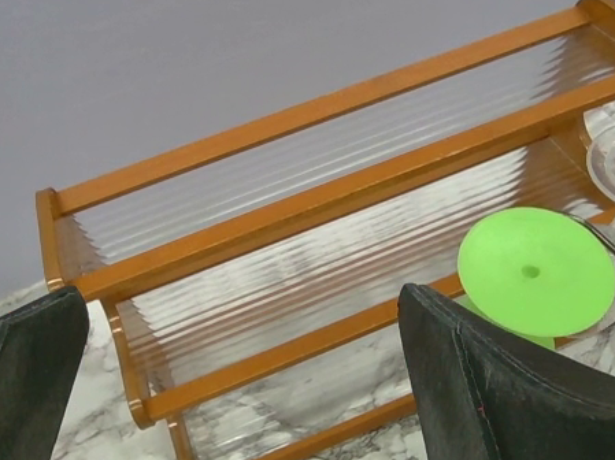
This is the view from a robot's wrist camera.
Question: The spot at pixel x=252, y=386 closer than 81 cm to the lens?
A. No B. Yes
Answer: B.

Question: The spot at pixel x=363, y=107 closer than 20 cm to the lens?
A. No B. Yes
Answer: A.

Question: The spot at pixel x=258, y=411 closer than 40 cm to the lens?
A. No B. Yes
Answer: A.

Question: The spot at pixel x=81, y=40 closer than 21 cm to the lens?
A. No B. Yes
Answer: A.

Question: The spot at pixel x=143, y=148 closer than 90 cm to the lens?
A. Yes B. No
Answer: A.

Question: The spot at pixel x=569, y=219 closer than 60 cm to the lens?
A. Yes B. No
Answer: A.

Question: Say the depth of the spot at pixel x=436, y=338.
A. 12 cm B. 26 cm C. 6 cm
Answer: A.

